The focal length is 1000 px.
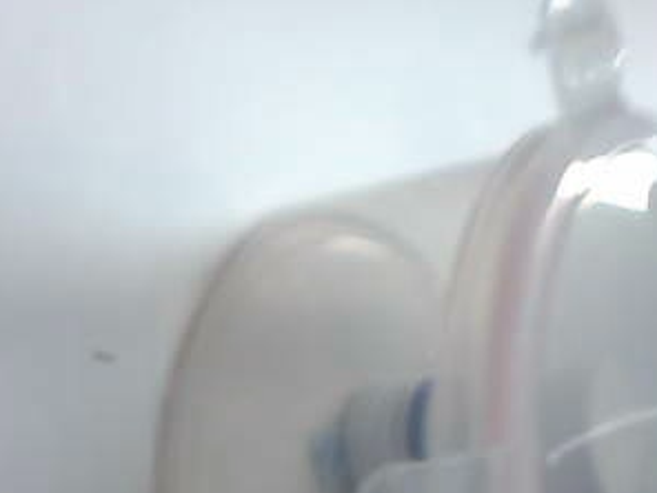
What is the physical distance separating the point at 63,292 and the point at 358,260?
0.092 metres

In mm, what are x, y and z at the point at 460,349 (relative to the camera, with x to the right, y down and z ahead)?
(21, 16, 158)

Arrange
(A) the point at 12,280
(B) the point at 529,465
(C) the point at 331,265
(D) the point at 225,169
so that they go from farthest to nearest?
(C) the point at 331,265 > (D) the point at 225,169 > (A) the point at 12,280 > (B) the point at 529,465

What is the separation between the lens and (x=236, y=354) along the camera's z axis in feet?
0.723

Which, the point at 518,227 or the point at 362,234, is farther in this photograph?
the point at 362,234

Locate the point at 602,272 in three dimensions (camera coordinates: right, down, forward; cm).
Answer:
(6.2, 0.5, 22.5)

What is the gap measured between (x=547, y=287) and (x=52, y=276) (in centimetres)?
8.8

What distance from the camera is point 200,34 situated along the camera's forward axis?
230 millimetres

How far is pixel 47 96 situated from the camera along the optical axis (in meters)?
0.194

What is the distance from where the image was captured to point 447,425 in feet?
0.511

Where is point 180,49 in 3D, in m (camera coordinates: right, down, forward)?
(-0.030, -0.041, 0.224)

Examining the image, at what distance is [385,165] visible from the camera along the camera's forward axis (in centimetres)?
28.2

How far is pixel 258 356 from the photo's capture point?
22.6cm

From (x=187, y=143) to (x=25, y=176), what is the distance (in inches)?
1.65

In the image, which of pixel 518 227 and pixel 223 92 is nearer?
pixel 518 227

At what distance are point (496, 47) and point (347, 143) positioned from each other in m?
0.104

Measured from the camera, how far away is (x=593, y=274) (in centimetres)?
22.1

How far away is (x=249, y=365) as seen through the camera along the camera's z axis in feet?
0.732

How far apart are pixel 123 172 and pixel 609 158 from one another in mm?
94

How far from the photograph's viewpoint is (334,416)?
24.3cm

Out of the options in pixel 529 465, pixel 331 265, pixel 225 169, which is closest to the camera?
pixel 529 465

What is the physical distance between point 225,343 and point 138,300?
0.024 metres

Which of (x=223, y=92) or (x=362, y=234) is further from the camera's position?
(x=362, y=234)
